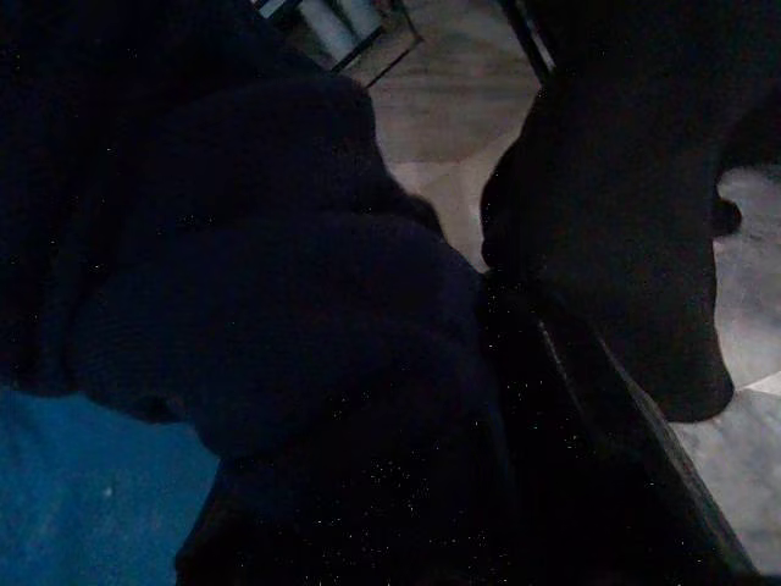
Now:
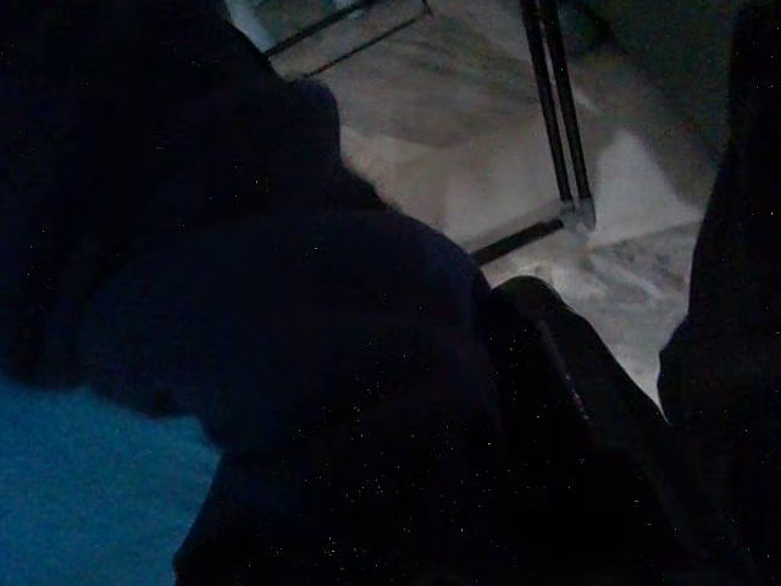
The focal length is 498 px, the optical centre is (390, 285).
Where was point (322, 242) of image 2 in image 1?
moved
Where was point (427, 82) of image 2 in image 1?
[434, 103]
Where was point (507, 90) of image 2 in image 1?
[511, 91]
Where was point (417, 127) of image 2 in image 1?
[435, 147]
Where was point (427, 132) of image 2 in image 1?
[445, 149]
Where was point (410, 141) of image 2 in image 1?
[431, 161]
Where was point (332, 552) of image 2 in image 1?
on the gripper
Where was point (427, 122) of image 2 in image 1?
[443, 140]
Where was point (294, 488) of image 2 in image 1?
on the gripper
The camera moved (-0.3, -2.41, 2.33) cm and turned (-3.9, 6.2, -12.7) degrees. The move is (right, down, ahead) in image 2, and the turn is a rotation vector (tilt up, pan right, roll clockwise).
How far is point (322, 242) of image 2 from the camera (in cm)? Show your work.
Match in image 1: it moved, so can't triangulate
Depth by eye ≈ 6.7 cm
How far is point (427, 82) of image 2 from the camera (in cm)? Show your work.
Match in image 1: (434, 103)
Lens distortion: small
Without the rotation = (434, 103) rotated by (3.9, -6.2, 12.7) degrees = (424, 74)
Parallax in y = 74 − 82 = -8 px, too small to triangulate
Depth by eye ≈ 96.1 cm
